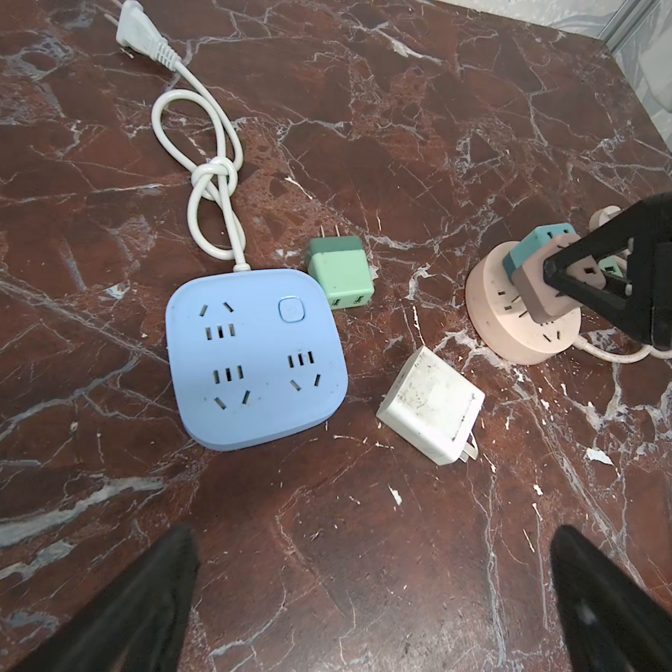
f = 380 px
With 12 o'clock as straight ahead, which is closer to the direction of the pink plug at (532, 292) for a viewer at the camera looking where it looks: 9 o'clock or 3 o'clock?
3 o'clock

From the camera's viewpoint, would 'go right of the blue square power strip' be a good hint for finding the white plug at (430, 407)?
yes

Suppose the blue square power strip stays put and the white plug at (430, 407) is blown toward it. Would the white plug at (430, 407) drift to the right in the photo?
no

